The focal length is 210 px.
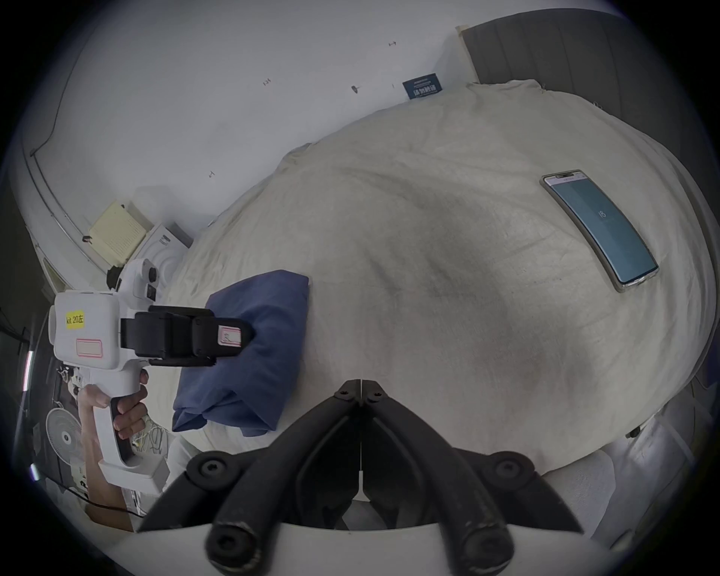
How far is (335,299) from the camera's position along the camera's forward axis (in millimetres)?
230

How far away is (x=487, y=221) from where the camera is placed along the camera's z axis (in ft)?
0.615

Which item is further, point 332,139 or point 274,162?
point 274,162

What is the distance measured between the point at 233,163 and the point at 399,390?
1.396m

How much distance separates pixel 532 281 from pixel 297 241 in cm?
32.9

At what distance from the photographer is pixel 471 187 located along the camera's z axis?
0.727ft

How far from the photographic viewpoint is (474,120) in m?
0.302

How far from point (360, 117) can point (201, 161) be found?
984 millimetres

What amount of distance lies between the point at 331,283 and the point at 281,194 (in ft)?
1.519

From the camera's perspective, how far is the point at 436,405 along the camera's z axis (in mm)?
129

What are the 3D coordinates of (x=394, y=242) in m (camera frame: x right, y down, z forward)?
(0.039, -0.052, 0.235)

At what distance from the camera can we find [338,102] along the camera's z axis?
2.519ft

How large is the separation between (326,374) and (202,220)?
5.536ft

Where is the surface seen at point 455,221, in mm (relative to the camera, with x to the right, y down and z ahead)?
(102, -71, 208)

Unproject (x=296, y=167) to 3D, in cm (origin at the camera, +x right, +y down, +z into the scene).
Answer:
(-23.9, -45.6, 69.8)

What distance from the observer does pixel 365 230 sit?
0.272 m

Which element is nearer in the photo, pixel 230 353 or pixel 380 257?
pixel 230 353

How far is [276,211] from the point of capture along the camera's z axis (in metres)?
0.489

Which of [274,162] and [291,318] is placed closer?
[291,318]

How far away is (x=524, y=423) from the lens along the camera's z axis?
0.302ft

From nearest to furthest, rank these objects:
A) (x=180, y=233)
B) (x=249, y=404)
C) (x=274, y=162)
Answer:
(x=249, y=404) < (x=274, y=162) < (x=180, y=233)

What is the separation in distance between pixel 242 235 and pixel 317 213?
0.302 metres

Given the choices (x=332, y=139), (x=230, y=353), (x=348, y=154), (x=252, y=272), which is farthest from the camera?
(x=332, y=139)
